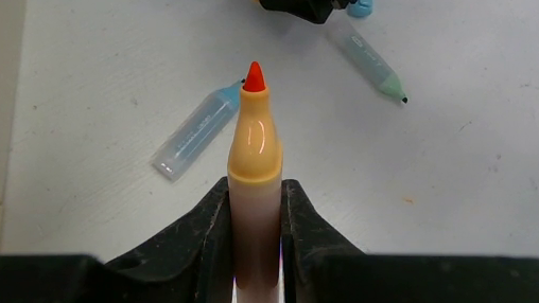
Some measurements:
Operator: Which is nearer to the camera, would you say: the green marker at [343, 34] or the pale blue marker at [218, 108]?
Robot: the pale blue marker
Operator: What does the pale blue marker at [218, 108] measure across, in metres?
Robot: around 0.026 m
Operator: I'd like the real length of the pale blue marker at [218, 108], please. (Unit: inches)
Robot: around 3.9 in
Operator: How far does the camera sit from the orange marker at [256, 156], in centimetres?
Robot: around 10.2 cm
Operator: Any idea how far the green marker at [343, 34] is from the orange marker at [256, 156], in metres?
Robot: around 0.318 m
